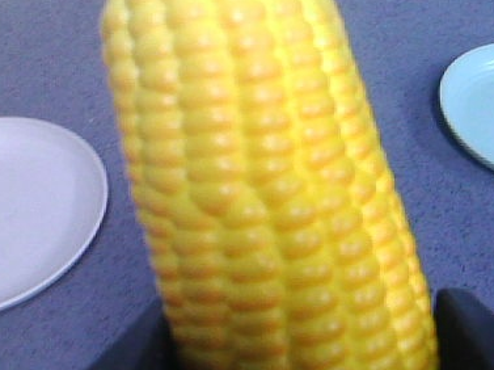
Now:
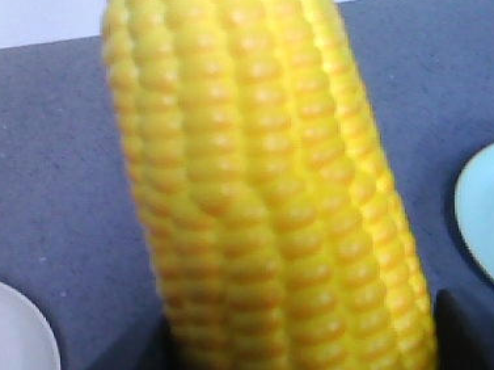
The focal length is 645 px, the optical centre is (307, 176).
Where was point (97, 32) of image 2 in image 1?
out of view
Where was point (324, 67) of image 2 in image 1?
moved
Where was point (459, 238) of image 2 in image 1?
[442, 120]
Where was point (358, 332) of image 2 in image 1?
moved
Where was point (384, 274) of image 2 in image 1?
moved
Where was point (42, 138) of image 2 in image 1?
[94, 32]
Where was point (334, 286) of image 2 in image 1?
moved
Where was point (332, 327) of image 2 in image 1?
moved
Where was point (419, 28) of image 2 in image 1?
out of view
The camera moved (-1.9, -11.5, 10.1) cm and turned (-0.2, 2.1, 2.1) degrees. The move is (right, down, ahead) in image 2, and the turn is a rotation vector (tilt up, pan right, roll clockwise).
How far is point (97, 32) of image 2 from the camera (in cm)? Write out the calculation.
Match in image 1: out of view, so can't triangulate
Depth ≈ 69.1 cm
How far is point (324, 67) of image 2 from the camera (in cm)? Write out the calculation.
Match in image 1: it moved, so can't triangulate
Depth ≈ 9.5 cm
